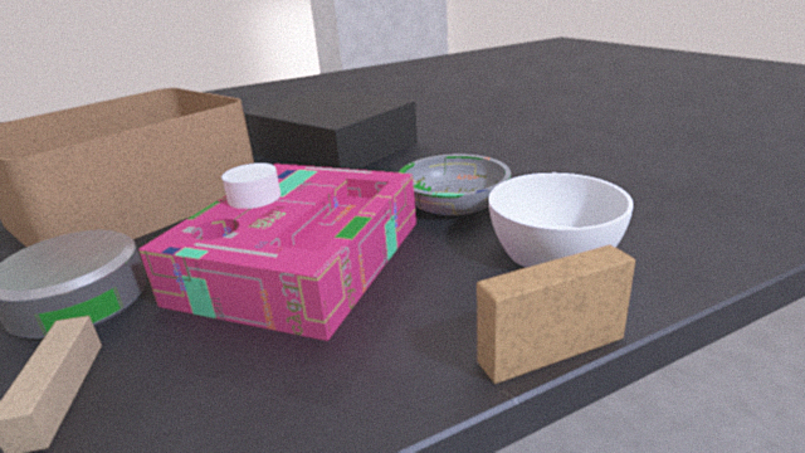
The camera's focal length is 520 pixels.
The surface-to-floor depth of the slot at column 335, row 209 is 0.6 in.
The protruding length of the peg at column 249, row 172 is 0.8 in.
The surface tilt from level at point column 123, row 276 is 90°.
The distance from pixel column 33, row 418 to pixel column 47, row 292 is 3.7 in.
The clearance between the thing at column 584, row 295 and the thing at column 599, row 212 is 1.5 in.
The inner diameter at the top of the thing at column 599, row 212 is 3.5 in.
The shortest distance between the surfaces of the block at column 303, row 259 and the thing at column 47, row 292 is 0.6 in.
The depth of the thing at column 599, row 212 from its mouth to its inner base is 1.4 in.
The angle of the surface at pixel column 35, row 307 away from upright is 0°.
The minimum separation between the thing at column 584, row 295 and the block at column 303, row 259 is 3.4 in.
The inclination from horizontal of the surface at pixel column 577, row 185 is 84°.
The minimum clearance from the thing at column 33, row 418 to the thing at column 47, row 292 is 0.6 in.
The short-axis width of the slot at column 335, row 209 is 1.4 in.
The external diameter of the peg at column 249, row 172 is 1.5 in.
